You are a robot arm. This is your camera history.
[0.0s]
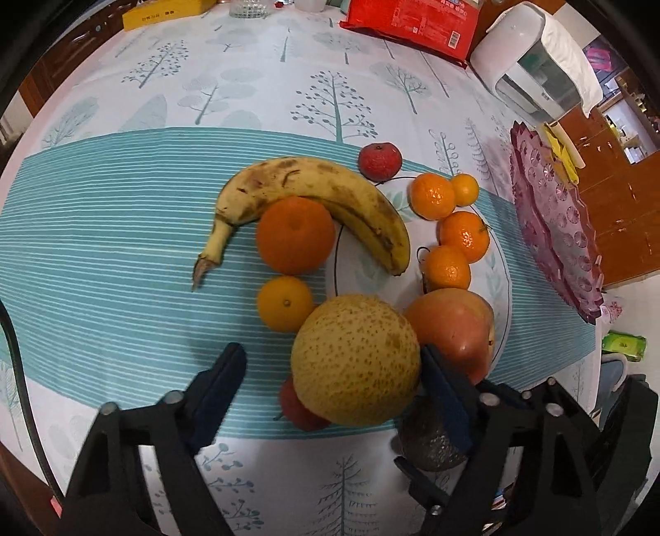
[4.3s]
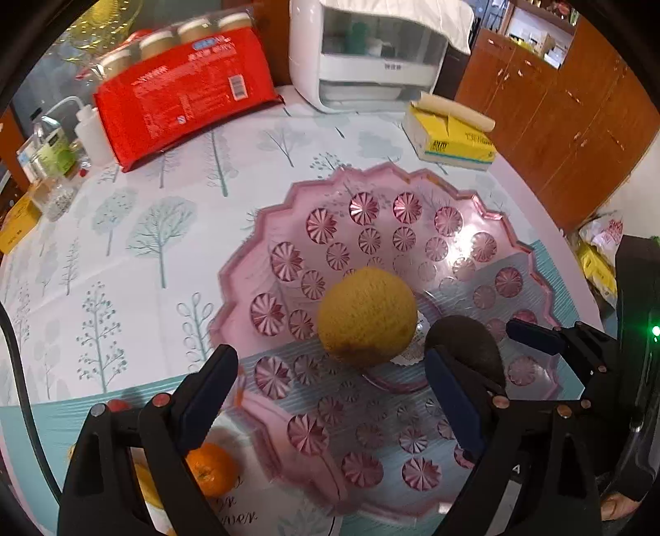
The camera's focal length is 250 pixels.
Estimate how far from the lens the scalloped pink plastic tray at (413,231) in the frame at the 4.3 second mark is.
23 cm from the camera.
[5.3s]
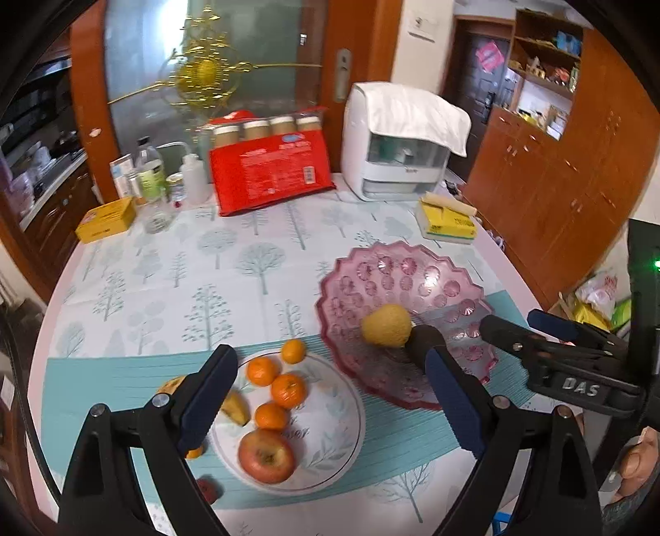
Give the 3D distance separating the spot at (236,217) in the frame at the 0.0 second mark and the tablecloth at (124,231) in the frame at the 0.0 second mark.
It's about 9 cm.
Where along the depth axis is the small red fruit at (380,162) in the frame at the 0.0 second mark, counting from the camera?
17 cm or so.
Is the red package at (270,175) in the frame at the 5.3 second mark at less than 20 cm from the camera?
No.
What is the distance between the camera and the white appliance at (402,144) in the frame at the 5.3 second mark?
51 cm or so.
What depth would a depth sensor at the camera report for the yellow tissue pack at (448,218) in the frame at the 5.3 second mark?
That's 52 cm.
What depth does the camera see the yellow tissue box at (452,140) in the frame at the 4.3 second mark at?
It's about 29 cm away.
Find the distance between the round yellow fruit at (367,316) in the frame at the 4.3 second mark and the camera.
The depth is 14 cm.
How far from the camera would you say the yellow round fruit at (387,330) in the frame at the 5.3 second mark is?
31 cm, roughly.
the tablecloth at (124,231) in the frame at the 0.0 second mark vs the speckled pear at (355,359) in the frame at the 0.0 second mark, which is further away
The tablecloth is further away.
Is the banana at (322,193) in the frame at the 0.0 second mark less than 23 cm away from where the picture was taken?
Yes.
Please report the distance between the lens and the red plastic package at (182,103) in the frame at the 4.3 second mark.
Approximately 26 cm.
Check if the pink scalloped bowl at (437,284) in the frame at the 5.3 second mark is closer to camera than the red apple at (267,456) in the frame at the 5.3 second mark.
No.
